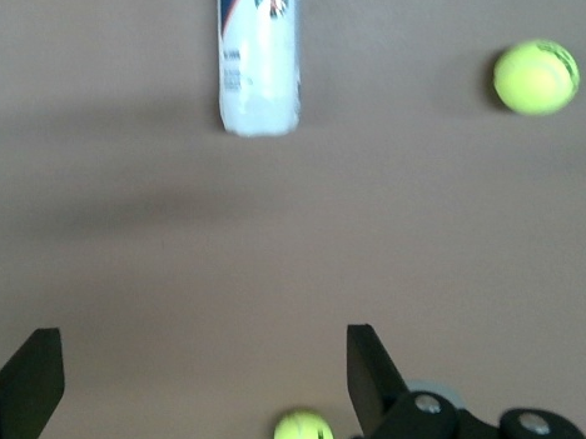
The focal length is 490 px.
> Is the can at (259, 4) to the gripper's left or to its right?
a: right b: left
a
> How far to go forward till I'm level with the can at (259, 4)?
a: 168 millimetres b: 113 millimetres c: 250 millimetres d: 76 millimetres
c
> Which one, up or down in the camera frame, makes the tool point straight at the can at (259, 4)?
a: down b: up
b
